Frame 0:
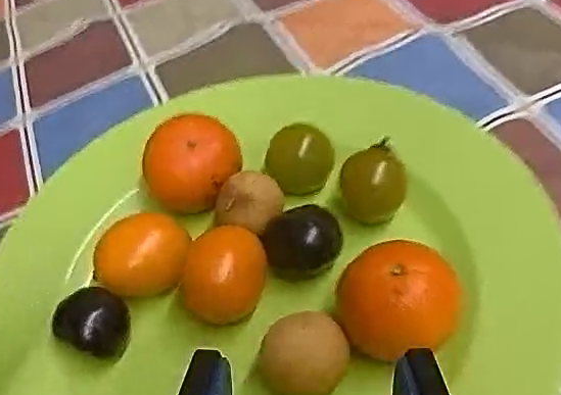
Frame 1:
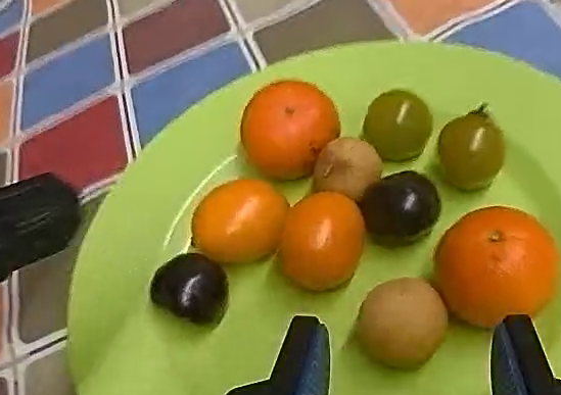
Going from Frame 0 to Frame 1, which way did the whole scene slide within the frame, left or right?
right
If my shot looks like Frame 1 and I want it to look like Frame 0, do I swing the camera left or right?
right
